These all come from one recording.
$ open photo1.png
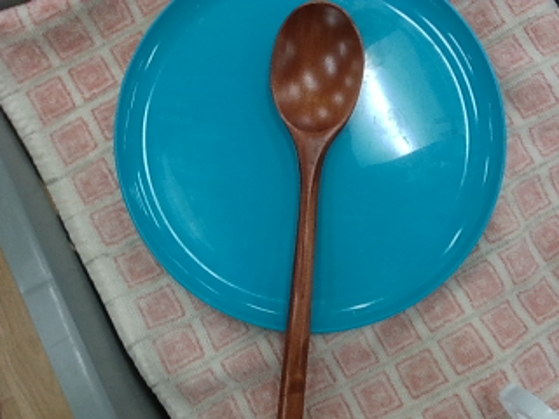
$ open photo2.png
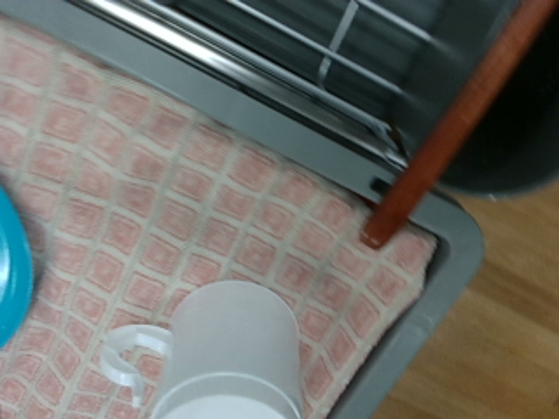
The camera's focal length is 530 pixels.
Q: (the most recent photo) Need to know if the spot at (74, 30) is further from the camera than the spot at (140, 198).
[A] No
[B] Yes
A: [A] No
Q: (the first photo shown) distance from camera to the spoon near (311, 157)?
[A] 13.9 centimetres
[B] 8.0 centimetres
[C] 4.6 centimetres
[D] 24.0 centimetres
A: [D] 24.0 centimetres
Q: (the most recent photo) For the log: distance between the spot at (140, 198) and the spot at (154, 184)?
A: 1.1 centimetres
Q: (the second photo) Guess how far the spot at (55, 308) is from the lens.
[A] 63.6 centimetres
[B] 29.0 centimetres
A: [B] 29.0 centimetres
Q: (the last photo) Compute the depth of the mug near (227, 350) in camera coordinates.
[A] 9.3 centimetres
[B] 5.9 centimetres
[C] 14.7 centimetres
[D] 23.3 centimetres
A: [D] 23.3 centimetres
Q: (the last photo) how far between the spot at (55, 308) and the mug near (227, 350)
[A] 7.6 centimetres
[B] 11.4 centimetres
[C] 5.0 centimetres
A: [B] 11.4 centimetres
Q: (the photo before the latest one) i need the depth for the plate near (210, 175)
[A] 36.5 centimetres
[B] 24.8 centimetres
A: [B] 24.8 centimetres
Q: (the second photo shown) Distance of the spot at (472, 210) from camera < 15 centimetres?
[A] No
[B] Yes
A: [A] No
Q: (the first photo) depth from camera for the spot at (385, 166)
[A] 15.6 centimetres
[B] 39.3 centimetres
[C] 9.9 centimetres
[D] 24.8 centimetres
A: [D] 24.8 centimetres
